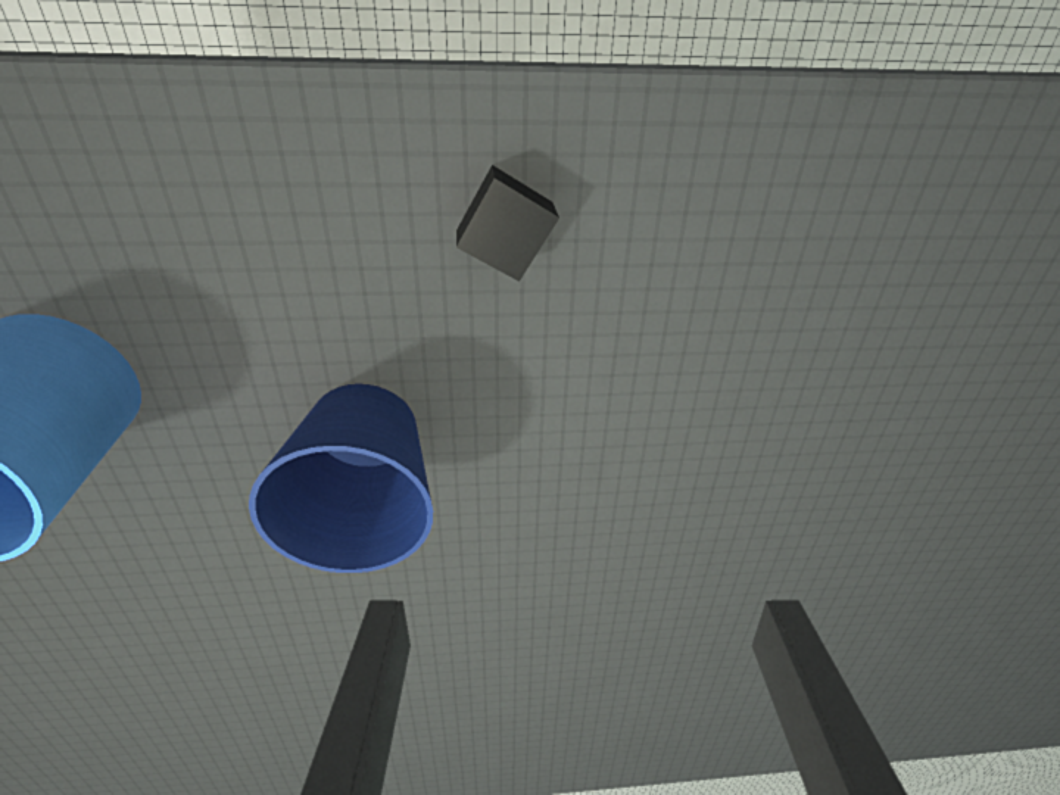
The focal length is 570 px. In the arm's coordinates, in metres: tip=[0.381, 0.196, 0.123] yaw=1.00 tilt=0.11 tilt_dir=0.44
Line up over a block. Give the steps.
Block: pixel (505, 224)
Spot straight below the gripper: (510, 242)
Gap right in the picture ≈ -0.002 m
Gap up in the picture ≈ 0.009 m
Picture right, in the arm's axes = (cos(yaw), sin(yaw)) = (cos(1.00), sin(1.00)) = (0.540, 0.841)
Picture up, in the arm's axes = (-sin(yaw), cos(yaw)) = (-0.841, 0.540)
Move = gap right × picture right + gap up × picture up = -0.002 × (0.540, 0.841) + 0.009 × (-0.841, 0.540) = (-0.009, 0.003) m
Goal = tip + move = (0.381, 0.196) + (-0.009, 0.003) = (0.372, 0.199) m
Distance to move = √((-0.009)² + 0.003²) = 0.009 m
Lined up before moving (within 0.02 m)? 0.009 < 0.02, so yes
